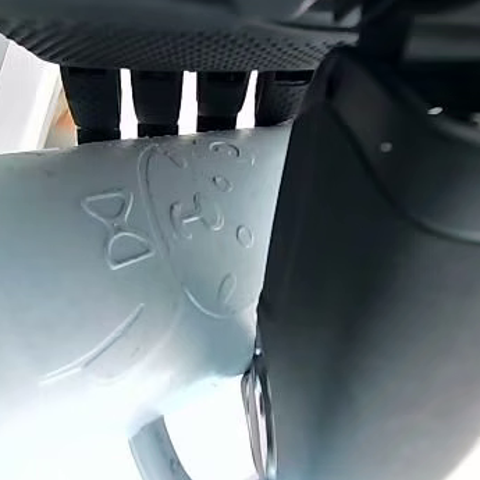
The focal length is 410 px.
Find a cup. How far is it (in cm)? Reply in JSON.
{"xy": [91, 274], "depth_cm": 8.1}
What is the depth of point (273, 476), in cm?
8.1
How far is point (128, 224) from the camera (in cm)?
8.8
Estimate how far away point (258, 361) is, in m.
0.087
